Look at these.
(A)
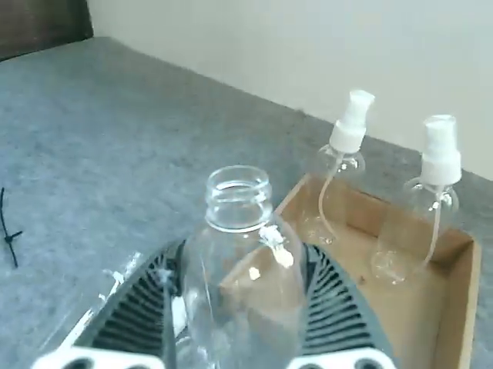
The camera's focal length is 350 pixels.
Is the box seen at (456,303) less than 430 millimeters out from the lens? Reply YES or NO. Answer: YES
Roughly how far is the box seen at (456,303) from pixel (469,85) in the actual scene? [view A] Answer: 242 millimeters
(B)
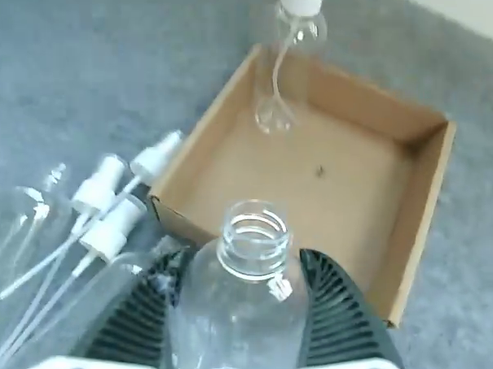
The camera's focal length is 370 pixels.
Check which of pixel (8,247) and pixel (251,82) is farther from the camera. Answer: pixel (251,82)
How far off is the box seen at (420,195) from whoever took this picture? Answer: 237 millimeters
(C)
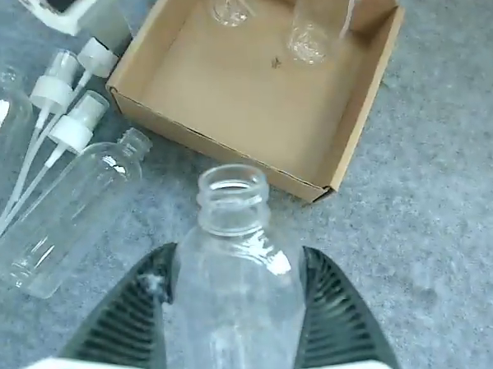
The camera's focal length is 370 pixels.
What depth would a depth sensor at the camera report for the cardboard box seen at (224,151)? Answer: 234 millimeters
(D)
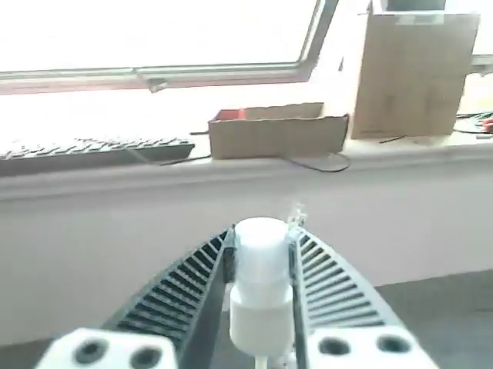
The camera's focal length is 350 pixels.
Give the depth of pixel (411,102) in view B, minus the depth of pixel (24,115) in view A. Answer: -176 millimeters
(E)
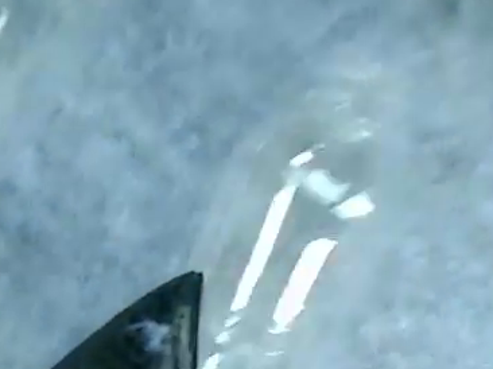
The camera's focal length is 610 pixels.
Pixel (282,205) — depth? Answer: 162 millimeters
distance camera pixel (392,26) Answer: 138 millimeters
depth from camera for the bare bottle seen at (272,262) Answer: 170 millimeters
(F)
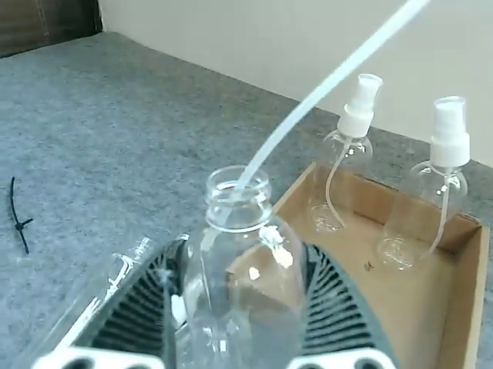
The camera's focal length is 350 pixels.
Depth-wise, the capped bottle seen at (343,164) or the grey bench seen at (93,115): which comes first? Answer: the capped bottle
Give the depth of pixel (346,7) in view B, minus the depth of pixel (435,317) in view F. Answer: 111 millimeters
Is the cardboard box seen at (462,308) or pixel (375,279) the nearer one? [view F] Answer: the cardboard box seen at (462,308)
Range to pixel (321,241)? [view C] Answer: 254 millimeters
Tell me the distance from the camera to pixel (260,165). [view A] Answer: 392 millimeters
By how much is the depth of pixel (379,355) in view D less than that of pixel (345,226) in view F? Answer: 244 millimeters
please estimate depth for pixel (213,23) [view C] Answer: 290 millimeters
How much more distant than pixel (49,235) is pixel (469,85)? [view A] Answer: 73 millimeters
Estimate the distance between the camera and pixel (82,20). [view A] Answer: 643 millimeters
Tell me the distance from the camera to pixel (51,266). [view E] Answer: 176 millimeters
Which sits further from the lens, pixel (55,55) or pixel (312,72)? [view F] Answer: pixel (55,55)
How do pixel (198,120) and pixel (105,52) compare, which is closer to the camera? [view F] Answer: pixel (198,120)
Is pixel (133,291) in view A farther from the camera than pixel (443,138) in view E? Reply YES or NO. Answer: NO
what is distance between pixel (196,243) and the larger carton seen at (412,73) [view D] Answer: 428 millimeters
